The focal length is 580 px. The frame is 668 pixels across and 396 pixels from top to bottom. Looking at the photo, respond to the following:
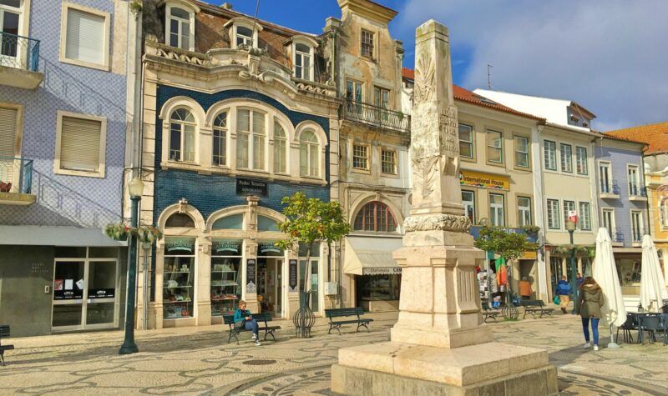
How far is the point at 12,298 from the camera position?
619 inches

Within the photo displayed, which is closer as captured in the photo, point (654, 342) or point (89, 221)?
point (654, 342)

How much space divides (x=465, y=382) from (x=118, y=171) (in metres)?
14.2

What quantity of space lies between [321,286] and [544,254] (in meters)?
13.2

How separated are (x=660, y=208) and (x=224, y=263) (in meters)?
27.7

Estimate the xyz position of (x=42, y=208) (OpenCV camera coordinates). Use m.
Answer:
(-8.32, 0.29, 16.44)

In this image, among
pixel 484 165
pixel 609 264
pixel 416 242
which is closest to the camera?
pixel 416 242

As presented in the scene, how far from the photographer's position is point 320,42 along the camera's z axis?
24047mm

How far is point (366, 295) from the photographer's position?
23.5m

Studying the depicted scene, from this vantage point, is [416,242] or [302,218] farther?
[302,218]

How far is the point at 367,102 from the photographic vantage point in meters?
24.3

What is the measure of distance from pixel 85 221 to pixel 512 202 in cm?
1994

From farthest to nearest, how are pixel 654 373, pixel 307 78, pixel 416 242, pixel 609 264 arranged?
pixel 307 78 > pixel 609 264 > pixel 654 373 > pixel 416 242

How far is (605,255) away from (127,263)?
13345 millimetres

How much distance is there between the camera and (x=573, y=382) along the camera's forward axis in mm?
8734

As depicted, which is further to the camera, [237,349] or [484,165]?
[484,165]

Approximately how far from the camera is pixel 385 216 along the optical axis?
24422 mm

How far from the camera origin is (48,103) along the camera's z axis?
16.8m

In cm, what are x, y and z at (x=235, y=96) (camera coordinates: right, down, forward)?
(-347, -361, 2042)

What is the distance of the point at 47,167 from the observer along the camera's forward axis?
16.7 metres

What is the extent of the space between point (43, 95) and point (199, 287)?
746cm

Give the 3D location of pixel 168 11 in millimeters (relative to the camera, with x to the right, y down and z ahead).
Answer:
(-5595, -6313, 19469)

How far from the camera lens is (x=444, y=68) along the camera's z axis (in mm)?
8727
